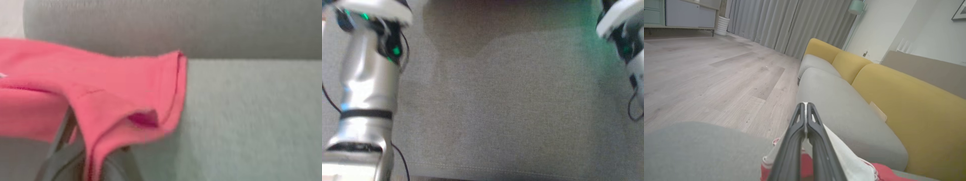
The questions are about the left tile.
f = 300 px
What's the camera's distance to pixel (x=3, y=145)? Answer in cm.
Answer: 20
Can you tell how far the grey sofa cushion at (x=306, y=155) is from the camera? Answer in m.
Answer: 0.19
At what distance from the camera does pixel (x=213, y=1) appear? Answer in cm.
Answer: 37
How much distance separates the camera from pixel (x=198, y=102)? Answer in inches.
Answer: 9
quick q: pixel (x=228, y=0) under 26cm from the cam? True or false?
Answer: false
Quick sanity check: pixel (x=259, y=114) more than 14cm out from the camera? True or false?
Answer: true
